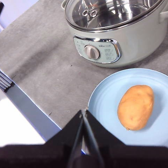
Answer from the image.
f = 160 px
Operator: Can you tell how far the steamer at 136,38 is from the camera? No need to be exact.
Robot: Maybe 326 millimeters.
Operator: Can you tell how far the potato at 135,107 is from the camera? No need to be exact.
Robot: Maybe 287 millimeters.
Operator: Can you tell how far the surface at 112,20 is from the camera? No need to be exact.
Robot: Maybe 471 millimeters.
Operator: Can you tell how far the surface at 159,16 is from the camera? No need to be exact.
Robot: Maybe 313 millimeters.
